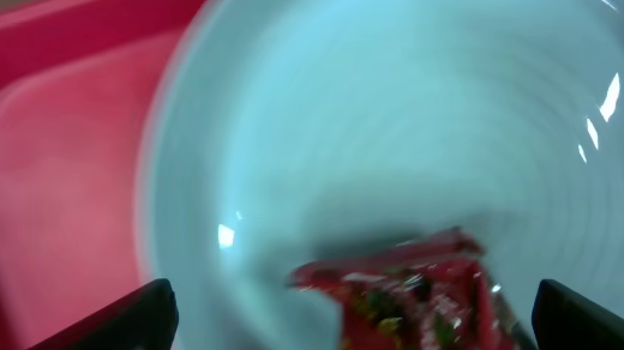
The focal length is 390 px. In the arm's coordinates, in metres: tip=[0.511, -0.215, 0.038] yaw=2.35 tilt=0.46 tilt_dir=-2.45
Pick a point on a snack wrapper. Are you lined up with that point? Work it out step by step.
Snack wrapper: at (425, 330)
Spot straight below the gripper: (351, 275)
Error right in the picture ≈ 0.022 m
Error up in the picture ≈ -0.015 m
Picture right, in the arm's axes = (cos(yaw), sin(yaw)) = (cos(2.35), sin(2.35)) = (-0.703, 0.711)
Picture up, in the arm's axes = (-sin(yaw), cos(yaw)) = (-0.711, -0.703)
Move = error right * picture right + error up * picture up = 0.022 * (-0.703, 0.711) + (-0.015) * (-0.711, -0.703) = (-0.005, 0.026) m
Target = tip + move = (0.511, -0.215) + (-0.005, 0.026) = (0.506, -0.189) m
Distance to move = sqrt((-0.005)^2 + 0.026^2) = 0.026 m
Lined up (within 0.02 m)? 0.026 >= 0.02, so no
